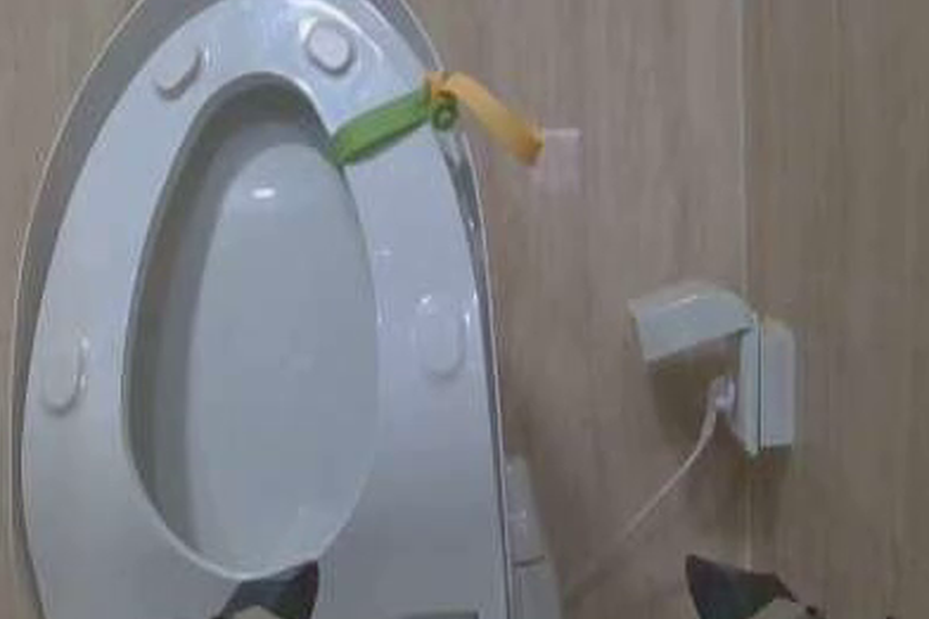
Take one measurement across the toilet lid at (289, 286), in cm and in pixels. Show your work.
Actual size: about 36.7 cm
Edge pixels: (18, 306), (481, 273)
Size in the image = sqrt((481 - 18)^2 + (306 - 273)^2) = 464 px
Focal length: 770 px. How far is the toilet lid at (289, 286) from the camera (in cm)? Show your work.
Depth = focal length * actual size / size in the image = 770 * 36.7 / 464 = 60.9 cm
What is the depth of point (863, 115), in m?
0.613
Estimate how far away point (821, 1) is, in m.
0.684
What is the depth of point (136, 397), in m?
0.598
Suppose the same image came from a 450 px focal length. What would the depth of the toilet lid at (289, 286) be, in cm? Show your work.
Depth = focal length * actual size / size in the image = 450 * 36.7 / 464 = 35.6 cm
